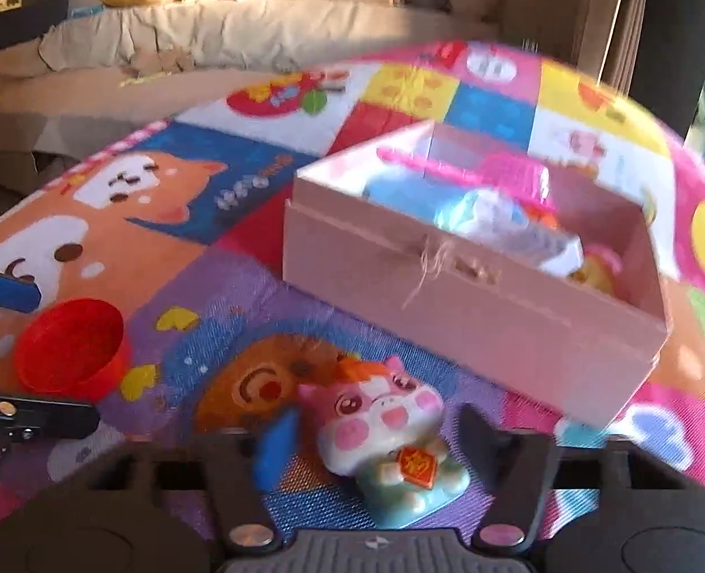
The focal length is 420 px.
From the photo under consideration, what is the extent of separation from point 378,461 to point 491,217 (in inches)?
7.15

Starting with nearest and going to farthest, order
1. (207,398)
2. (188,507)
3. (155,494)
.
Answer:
(155,494), (188,507), (207,398)

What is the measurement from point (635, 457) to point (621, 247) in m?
0.26

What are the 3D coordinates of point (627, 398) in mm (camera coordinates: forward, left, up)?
(158, -123, -49)

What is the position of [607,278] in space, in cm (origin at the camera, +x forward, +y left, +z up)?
(20.0, -13.7, 0.6)

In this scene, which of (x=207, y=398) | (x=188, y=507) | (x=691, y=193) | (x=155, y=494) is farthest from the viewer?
(x=691, y=193)

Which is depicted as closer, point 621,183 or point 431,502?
point 431,502

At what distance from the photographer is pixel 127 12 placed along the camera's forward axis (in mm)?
1324

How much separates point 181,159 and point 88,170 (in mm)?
93

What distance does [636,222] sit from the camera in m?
0.26

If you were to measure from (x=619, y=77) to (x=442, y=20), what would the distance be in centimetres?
56.2

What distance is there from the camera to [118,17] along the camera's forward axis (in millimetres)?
1343

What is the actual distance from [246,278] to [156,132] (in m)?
0.29

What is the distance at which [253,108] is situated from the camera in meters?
0.44

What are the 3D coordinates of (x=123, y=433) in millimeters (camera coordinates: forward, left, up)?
(149, 95, -58)

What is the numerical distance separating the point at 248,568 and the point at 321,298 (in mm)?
185

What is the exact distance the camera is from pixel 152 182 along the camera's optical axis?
32.9 cm

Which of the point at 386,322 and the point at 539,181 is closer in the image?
the point at 386,322

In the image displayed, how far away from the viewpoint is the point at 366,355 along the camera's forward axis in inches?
7.99

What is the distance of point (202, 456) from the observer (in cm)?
8.0

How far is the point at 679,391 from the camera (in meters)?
0.20

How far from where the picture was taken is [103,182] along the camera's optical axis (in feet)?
1.04

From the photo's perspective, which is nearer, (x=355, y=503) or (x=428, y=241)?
(x=355, y=503)
